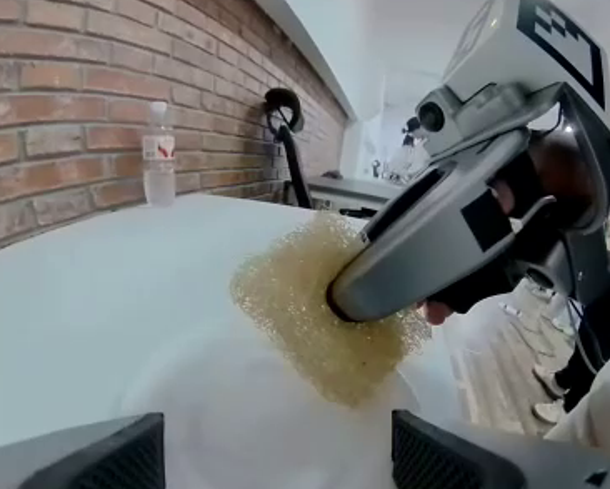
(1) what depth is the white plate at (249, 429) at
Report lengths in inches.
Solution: 3.9 in
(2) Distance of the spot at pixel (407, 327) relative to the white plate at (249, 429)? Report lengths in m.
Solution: 0.097 m
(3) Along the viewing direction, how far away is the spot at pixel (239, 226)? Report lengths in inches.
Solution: 16.9 in
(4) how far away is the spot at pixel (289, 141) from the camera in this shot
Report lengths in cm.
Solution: 93.1 cm
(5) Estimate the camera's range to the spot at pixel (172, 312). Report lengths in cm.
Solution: 18.0 cm
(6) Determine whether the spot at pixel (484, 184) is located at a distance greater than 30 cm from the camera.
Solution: no
